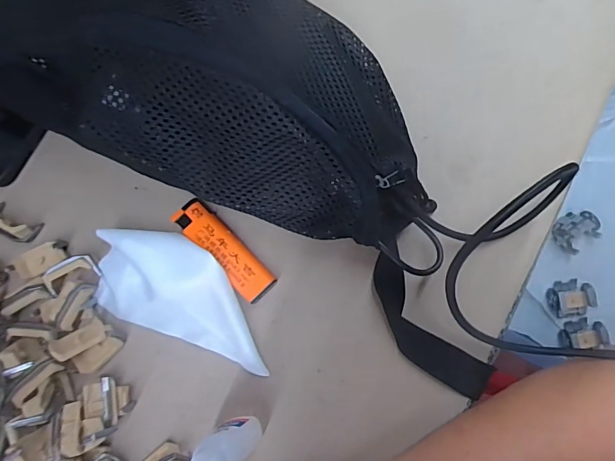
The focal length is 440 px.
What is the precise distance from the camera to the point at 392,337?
28.7 centimetres

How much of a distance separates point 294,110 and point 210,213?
4.52 inches

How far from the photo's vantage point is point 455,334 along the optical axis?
0.915 feet

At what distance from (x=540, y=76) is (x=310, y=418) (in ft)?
0.936

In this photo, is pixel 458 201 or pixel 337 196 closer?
pixel 337 196

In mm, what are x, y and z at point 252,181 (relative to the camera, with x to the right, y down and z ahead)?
(-31, -27, 250)

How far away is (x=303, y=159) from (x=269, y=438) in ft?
0.610

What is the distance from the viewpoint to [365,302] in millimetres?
294

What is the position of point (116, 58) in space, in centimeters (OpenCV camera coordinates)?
(-9.8, -8.9, 23.5)

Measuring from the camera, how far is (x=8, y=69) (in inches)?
10.80

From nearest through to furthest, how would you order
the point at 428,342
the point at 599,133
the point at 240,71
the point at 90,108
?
the point at 240,71, the point at 90,108, the point at 428,342, the point at 599,133

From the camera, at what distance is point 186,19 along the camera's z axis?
229 millimetres

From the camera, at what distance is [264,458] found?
29.0 centimetres

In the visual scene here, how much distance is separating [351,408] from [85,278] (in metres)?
0.207

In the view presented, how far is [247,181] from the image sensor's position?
25.0 cm

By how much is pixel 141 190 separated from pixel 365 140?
17.2cm

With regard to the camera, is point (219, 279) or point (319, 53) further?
point (219, 279)

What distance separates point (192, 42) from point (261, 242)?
13.5 cm

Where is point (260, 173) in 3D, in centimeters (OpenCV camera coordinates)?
(-2.6, -3.2, 24.6)

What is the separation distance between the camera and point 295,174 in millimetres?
248

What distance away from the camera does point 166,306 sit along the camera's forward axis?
30.5 centimetres

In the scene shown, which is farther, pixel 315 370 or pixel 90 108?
pixel 315 370

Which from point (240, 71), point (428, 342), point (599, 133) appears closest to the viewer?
point (240, 71)
